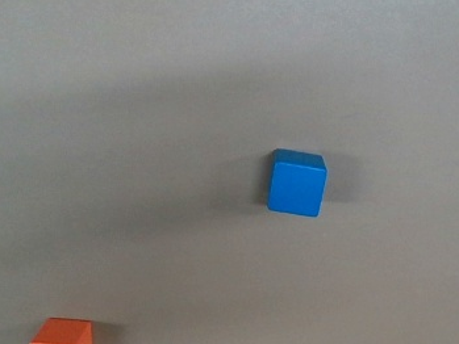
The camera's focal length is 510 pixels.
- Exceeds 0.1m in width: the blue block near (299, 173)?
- no
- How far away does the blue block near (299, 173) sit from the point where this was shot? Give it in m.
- 0.475m
